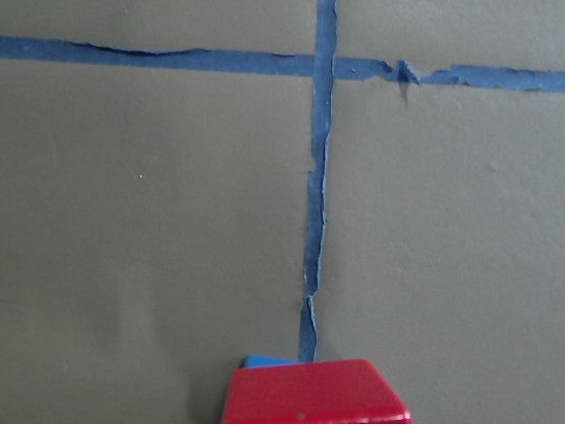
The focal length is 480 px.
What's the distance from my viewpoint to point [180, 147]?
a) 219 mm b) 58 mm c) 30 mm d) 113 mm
a)
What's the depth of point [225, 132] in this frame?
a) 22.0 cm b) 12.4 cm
a)
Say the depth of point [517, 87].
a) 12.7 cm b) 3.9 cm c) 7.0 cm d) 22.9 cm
d)
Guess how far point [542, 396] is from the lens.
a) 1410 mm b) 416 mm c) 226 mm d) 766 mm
c)
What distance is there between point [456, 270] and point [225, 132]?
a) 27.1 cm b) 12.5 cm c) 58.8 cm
b)
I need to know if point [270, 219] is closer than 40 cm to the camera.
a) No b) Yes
b)
